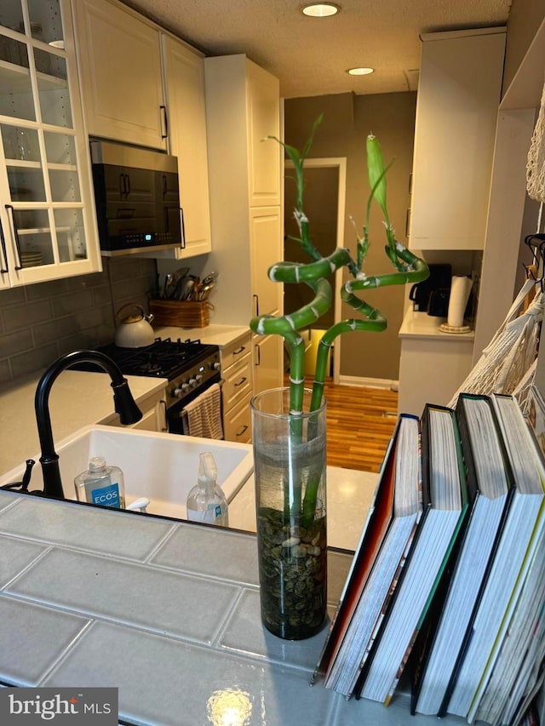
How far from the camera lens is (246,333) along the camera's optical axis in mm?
3123

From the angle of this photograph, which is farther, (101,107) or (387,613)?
(101,107)

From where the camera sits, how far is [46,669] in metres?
0.57

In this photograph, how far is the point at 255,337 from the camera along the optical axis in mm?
3357

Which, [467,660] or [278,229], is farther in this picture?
[278,229]

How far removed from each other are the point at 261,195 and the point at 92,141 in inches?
52.4

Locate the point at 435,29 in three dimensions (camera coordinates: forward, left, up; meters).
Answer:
(2.56, -0.83, 1.69)

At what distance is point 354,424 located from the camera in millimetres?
3994

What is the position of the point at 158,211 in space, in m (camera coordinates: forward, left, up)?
(2.55, 0.58, 0.77)

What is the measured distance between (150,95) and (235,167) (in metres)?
0.68

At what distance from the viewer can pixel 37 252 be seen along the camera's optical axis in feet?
6.21

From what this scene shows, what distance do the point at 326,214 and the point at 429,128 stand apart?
198cm

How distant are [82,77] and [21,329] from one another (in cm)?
108

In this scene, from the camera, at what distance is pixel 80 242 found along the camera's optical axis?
212 centimetres

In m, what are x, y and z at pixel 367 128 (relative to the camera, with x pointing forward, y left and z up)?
(4.17, -0.79, 1.94)

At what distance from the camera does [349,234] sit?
4.48 meters

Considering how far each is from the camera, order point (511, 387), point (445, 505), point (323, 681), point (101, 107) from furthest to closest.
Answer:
1. point (101, 107)
2. point (511, 387)
3. point (323, 681)
4. point (445, 505)

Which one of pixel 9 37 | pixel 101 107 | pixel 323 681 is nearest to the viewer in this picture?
pixel 323 681

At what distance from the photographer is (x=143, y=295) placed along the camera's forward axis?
125 inches

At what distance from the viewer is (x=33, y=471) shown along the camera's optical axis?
147 centimetres

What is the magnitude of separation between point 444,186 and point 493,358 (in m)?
2.08

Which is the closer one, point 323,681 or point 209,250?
point 323,681

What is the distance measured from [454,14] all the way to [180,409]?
7.43 feet
